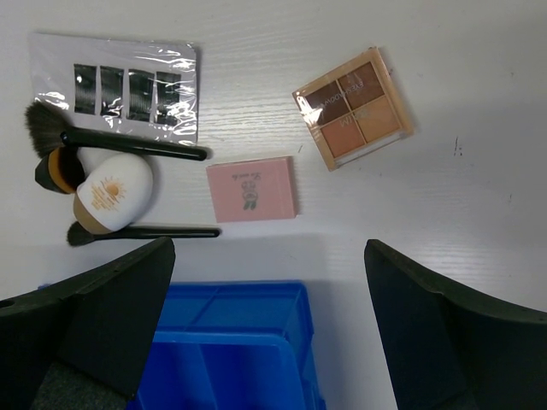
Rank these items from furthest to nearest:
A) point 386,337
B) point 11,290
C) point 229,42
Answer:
1. point 11,290
2. point 229,42
3. point 386,337

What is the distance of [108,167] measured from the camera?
1.001 feet

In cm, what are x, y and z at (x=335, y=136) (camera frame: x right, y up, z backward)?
(4.2, 5.1, -25.8)

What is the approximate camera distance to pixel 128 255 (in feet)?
0.39

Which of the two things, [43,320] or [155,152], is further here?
[155,152]

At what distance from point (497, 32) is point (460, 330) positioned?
22.7 cm

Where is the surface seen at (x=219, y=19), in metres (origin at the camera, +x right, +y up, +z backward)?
(-0.048, 0.143, -0.260)

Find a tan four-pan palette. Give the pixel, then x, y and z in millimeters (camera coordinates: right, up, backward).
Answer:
(353, 108), at (54, 70, -248)

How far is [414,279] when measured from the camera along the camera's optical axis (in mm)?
96

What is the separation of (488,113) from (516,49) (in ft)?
0.14

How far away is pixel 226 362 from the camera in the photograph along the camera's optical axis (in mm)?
322

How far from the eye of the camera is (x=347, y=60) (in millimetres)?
245

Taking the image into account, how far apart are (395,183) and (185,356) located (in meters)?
0.29

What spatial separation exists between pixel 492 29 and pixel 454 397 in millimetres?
235

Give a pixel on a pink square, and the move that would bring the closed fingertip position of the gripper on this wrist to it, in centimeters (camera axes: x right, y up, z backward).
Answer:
[253, 189], offset (-1.8, 3.0, -13.6)

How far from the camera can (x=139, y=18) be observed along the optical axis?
0.28 metres

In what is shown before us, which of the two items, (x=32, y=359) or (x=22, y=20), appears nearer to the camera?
(x=32, y=359)

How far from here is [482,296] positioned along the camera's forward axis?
3.32 inches

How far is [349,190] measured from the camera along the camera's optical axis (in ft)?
0.90
